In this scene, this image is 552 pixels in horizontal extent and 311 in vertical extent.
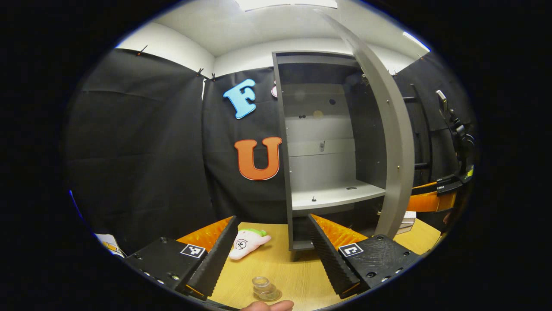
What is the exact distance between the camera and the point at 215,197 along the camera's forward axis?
844 mm

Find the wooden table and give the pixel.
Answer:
(280, 267)

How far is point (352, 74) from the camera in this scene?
439 mm

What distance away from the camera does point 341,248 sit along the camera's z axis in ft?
0.22

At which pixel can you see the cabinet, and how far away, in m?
(322, 172), 0.625 m

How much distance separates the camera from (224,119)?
0.87 meters

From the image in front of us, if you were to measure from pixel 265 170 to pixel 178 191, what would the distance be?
55.4 centimetres

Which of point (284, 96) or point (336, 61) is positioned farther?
point (284, 96)

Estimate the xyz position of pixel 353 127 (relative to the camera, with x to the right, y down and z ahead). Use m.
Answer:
(0.392, -0.170, 0.591)

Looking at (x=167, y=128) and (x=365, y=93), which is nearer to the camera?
(x=365, y=93)

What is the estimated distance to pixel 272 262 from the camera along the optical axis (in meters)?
0.43

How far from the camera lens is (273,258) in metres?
0.46

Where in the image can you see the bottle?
(264, 288)

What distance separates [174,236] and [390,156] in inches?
45.16

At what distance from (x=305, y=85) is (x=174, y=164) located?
89.6cm

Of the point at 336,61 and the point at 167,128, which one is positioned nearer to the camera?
the point at 336,61

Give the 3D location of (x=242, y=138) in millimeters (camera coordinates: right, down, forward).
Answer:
(-204, -139, 845)

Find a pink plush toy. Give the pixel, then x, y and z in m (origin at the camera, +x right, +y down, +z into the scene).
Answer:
(246, 243), at (-0.124, 0.432, 0.493)

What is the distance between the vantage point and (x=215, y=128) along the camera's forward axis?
0.87m

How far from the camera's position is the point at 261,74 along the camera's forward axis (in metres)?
0.87

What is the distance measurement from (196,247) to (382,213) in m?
0.54
